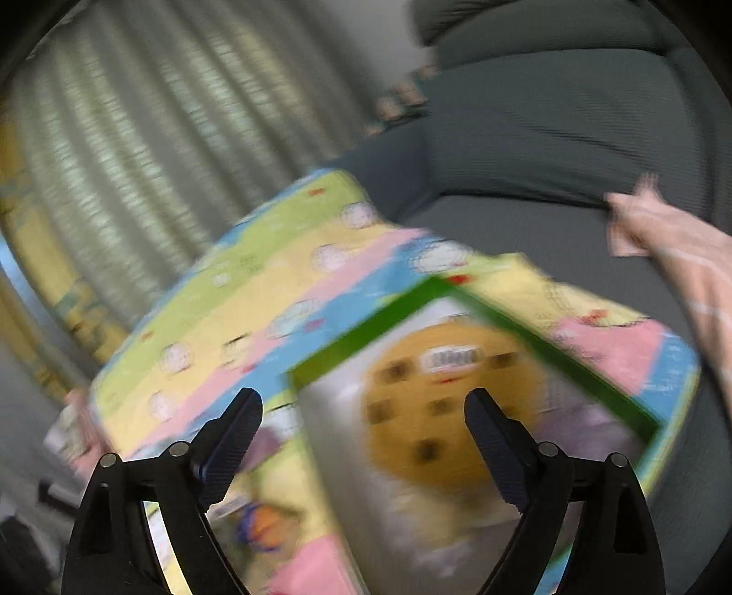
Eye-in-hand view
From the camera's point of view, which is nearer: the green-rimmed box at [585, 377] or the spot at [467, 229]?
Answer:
the green-rimmed box at [585, 377]
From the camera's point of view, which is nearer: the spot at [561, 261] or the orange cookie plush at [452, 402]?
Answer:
the orange cookie plush at [452, 402]
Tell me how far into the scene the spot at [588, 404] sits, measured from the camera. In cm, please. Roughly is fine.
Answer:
approx. 15 centimetres
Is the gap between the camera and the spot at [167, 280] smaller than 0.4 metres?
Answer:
no
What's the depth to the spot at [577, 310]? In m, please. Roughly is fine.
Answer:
approx. 0.26 metres
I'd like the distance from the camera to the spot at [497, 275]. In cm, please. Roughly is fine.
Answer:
approx. 35 centimetres
